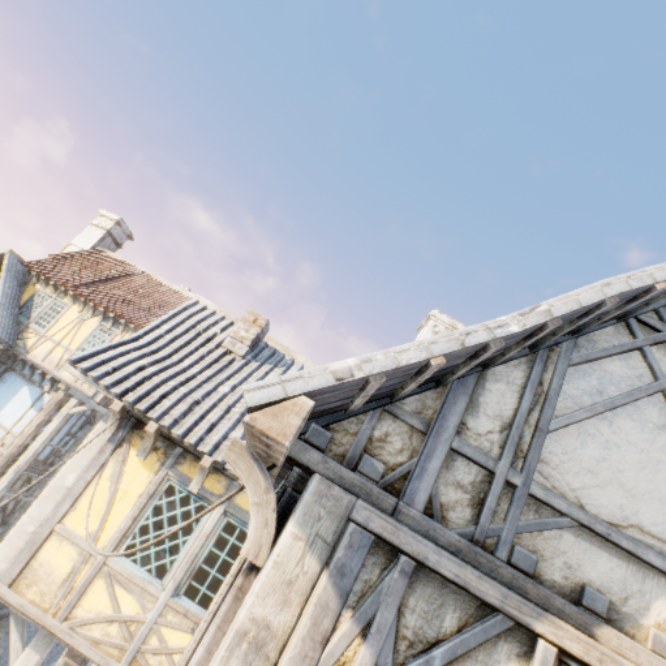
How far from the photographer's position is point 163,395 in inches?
268

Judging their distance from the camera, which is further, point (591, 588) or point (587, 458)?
point (587, 458)

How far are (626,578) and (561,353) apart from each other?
153 centimetres

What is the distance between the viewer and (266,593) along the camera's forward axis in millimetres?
2240

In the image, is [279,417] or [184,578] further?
[184,578]

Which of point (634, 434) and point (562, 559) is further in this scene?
point (634, 434)

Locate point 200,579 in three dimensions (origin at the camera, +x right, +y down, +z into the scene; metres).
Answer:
(-1.97, 3.66, 6.02)

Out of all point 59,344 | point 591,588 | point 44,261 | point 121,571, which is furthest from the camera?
point 44,261

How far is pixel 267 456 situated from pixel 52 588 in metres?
5.57

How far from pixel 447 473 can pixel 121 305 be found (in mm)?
16358

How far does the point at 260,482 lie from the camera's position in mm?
2530

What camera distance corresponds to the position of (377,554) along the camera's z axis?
2413 millimetres

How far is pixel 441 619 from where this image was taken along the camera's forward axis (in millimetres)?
2334

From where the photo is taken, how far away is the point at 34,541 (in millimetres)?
5829

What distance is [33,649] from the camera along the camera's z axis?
5.80 metres

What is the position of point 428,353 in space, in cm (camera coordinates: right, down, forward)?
(48, 11, 213)

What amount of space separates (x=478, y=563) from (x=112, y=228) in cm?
2247

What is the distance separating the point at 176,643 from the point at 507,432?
18.7 feet

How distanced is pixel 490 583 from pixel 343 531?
895mm

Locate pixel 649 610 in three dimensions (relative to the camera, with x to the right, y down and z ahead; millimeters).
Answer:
(1984, 1750, 2651)

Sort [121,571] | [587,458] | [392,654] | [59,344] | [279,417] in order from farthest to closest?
[59,344] → [121,571] → [587,458] → [392,654] → [279,417]

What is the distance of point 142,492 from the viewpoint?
635cm

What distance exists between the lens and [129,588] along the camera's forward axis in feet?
19.1
